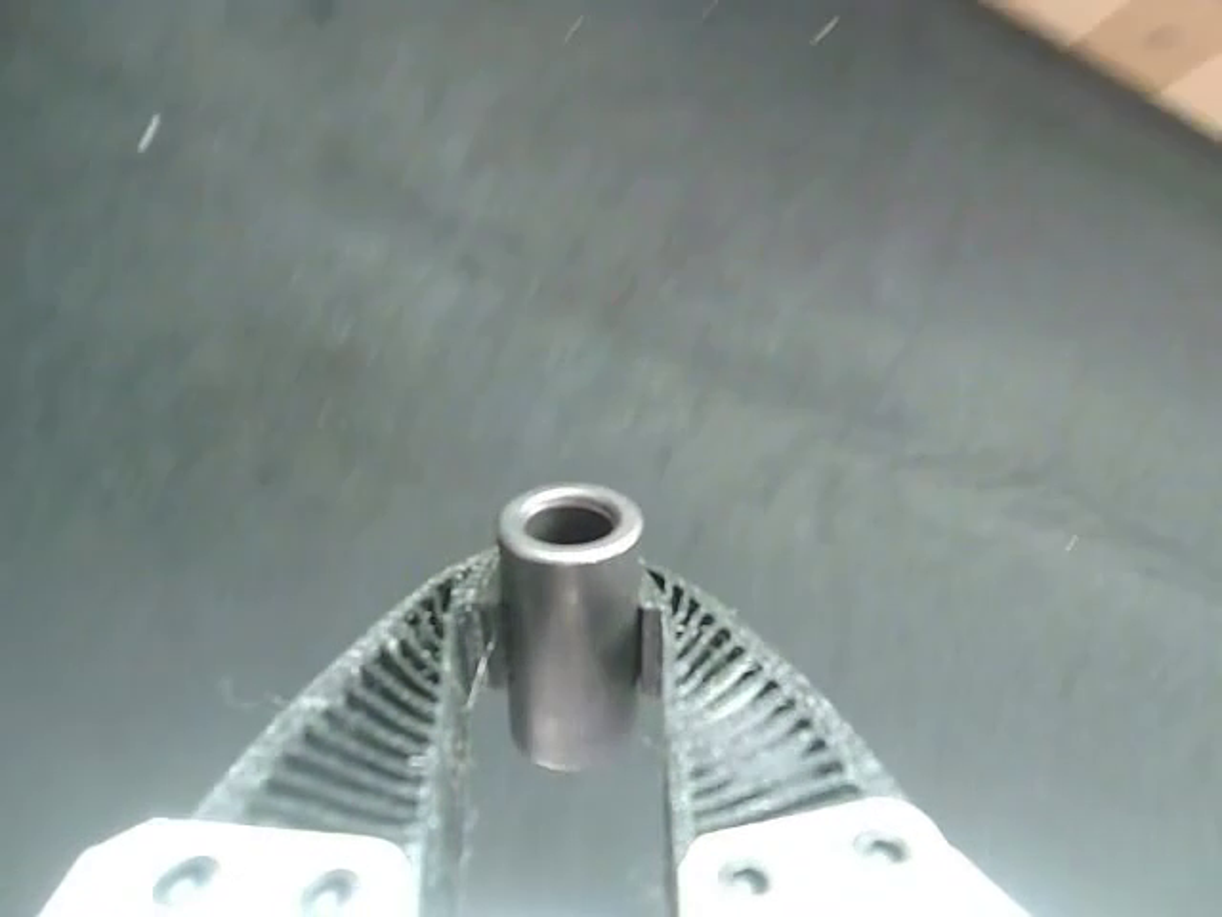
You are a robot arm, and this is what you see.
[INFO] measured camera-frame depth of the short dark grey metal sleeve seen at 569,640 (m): 0.12
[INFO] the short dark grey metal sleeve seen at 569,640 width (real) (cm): 2
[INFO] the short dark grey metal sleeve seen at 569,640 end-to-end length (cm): 4
